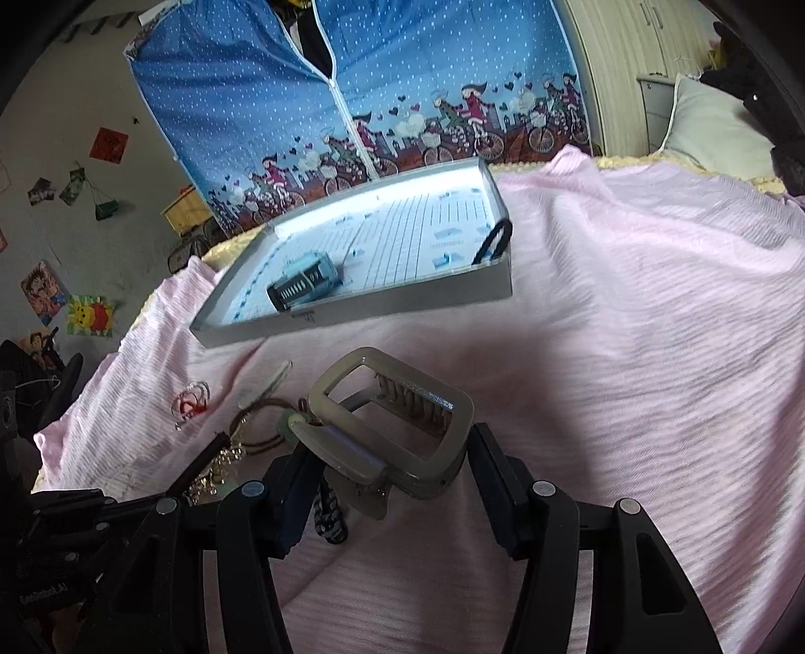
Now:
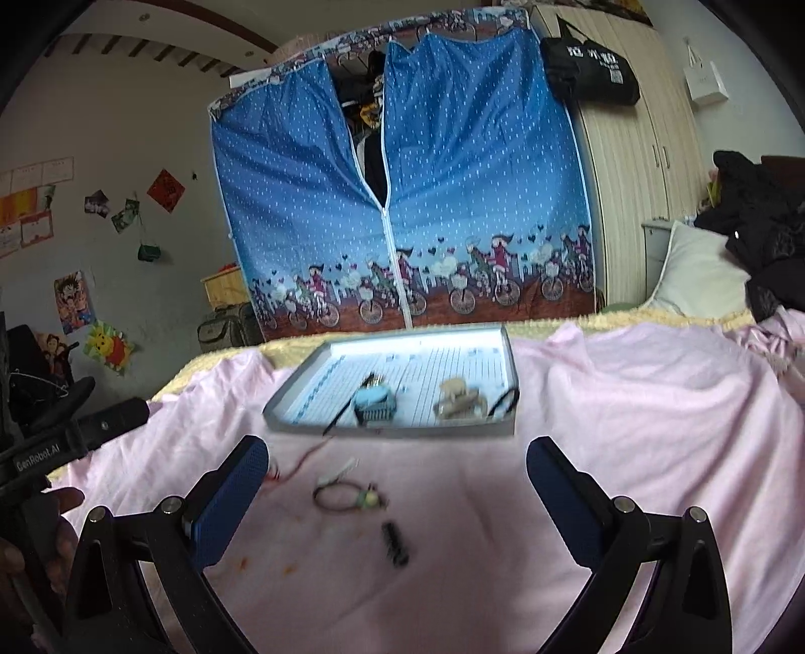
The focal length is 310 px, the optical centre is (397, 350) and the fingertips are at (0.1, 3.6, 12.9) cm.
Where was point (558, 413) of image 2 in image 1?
[577, 258]
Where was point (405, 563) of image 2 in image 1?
[342, 536]
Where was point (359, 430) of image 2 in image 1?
[285, 317]
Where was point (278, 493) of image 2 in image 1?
[204, 430]
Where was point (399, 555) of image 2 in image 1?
[331, 526]
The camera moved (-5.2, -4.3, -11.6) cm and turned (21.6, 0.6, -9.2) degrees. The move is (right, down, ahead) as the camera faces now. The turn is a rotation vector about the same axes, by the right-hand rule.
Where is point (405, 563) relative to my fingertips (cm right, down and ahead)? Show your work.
Same point in image 1: (342, 536)
Lens distortion: too large to triangulate
Depth by eye ≈ 20.3 cm
Right of the camera ≈ 0.6 cm
Down from the camera ≈ 16.9 cm
From the fingertips = (right, down, depth) − fingertips = (0.6, 16.9, 20.3) − (0.1, 3.6, 12.9) = (0.5, 13.3, 7.4) cm
Is that point where the fingertips would close? no
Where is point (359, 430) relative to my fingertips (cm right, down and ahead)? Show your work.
Same point in image 1: (285, 317)
Lens distortion: small
Without the rotation = (285, 317) rotated by (-21.6, -0.6, 9.2) degrees = (276, 417)
Shift in x = 276 − 359 = -83 px
Pixels from centre = 276 − 397 = -121 px
Depth = (focal length × move right − pixels from centre × move ahead) / shift = (310 × (-5.2) − (-121) × (-11.6)) / (-83) = (-1612 − 1403.6) / (-83) = -3015.6 / (-83) = 36.3 cm
Right of the camera ≈ -4.6 cm
Down from the camera ≈ 9.7 cm
From the fingertips = (right, down, depth) − fingertips = (-4.6, 9.7, 36.3) − (0.1, 3.6, 12.9) = (-4.7, 6.1, 23.4) cm
Is that point where the fingertips would close? no
